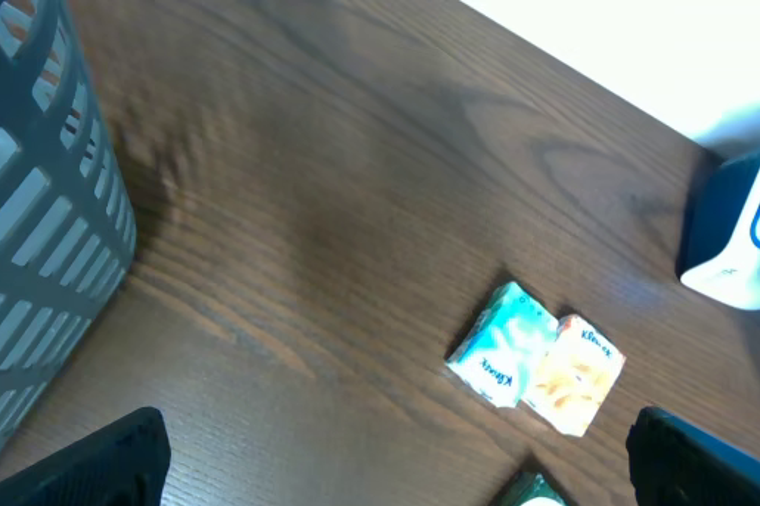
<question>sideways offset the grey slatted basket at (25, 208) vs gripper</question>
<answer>From here, 0.142 metres to the left.</answer>
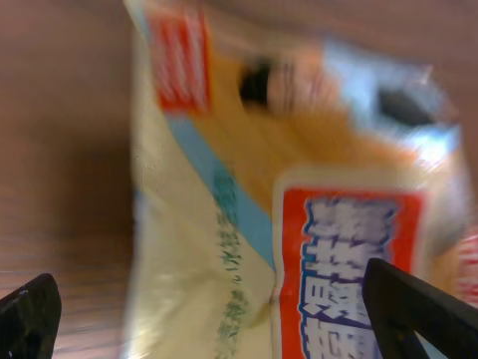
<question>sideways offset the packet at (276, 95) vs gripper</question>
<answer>From here, 0.038 metres to the right.</answer>
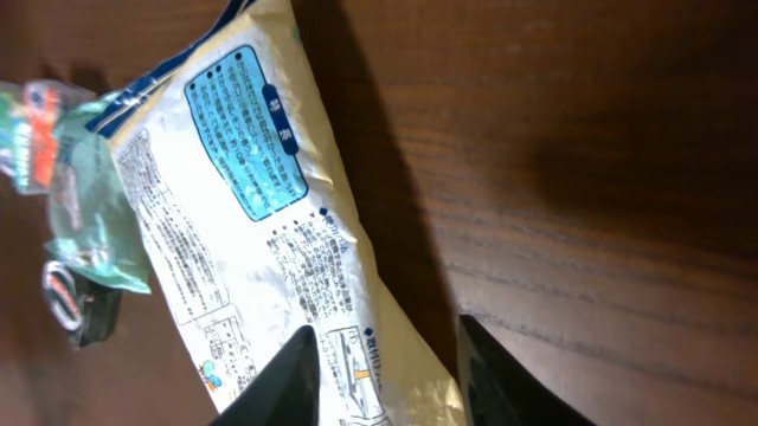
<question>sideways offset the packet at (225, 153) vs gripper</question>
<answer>From here, 0.056 metres to the left.</answer>
